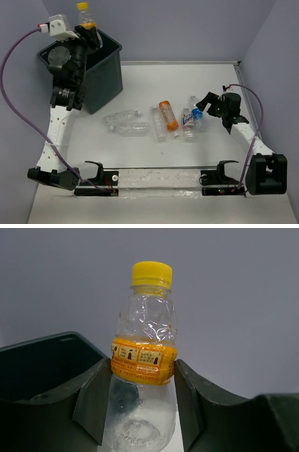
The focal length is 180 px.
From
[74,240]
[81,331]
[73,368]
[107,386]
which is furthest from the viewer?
[81,331]

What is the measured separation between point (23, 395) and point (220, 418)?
53.6 centimetres

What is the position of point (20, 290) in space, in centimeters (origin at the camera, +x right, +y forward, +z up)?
(-34.6, 48.0, 13.9)

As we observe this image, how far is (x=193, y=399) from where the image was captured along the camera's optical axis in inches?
3.23

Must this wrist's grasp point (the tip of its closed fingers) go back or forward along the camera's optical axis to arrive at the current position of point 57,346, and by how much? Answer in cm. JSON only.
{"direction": "forward", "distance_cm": 30.3}

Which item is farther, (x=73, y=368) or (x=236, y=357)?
(x=236, y=357)

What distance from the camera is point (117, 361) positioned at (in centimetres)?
13.5

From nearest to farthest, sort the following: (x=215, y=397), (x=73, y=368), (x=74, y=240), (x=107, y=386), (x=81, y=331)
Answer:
(x=215, y=397) < (x=107, y=386) < (x=74, y=240) < (x=73, y=368) < (x=81, y=331)

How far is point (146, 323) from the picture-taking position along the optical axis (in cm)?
13.9

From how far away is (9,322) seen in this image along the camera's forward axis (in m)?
0.532

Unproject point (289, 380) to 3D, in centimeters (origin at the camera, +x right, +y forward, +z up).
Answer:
(56.4, 73.8, -15.6)

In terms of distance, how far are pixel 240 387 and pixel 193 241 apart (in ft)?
1.938

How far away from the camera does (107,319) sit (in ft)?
1.829

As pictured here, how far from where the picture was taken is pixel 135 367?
0.128m

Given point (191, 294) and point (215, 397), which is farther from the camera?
point (191, 294)

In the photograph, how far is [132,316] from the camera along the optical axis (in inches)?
5.64

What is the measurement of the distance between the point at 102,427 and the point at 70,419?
51mm

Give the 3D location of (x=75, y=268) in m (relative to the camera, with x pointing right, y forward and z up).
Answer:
(-0.190, 0.460, 0.187)

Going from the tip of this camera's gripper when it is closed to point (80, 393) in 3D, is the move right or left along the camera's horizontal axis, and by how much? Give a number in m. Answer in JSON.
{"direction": "left", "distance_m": 0.027}

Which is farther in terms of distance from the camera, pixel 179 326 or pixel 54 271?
pixel 179 326

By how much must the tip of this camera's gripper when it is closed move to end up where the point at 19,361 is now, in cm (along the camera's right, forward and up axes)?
(-28.3, 24.7, -2.5)

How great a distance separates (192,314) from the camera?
0.535m

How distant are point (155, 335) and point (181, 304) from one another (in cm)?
40.2

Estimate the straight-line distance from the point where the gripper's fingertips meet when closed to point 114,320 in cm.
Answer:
43.1

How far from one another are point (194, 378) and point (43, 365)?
46.0 centimetres

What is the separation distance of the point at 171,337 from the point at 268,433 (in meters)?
0.108

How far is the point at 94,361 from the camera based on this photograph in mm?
445
